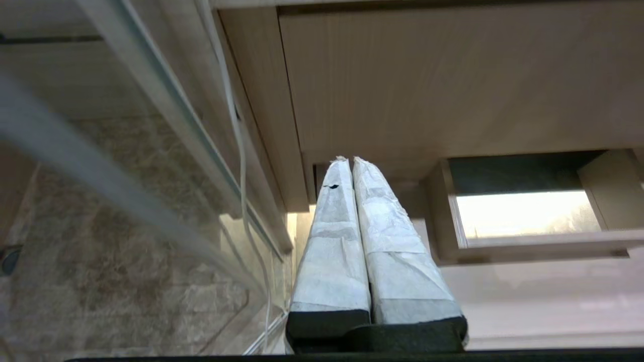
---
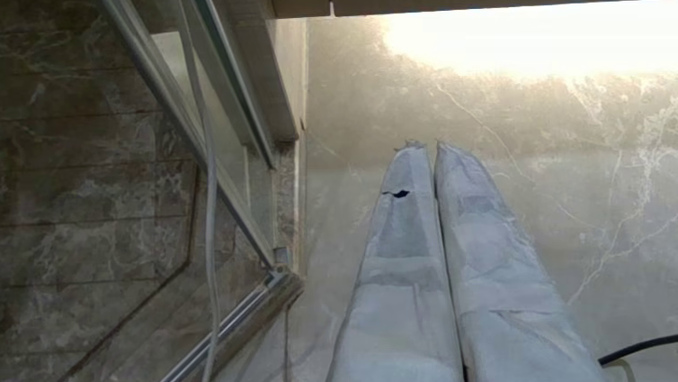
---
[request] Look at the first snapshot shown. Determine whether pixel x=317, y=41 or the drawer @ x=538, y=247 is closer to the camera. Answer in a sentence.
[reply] Between the drawer @ x=538, y=247 and pixel x=317, y=41, the nearer to the camera turns out to be pixel x=317, y=41.
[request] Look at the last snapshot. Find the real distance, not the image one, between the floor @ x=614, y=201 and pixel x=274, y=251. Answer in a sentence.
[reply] The 3D distance between the floor @ x=614, y=201 and pixel x=274, y=251 comes to 40.3 cm.
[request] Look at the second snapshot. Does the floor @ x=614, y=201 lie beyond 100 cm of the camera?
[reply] no
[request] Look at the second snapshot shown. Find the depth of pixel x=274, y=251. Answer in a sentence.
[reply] Relative to the camera, pixel x=274, y=251 sits at a depth of 61.0 cm.
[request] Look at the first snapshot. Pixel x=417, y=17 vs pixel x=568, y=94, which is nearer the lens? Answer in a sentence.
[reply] Checking pixel x=417, y=17 against pixel x=568, y=94, the one with less depth is pixel x=417, y=17.
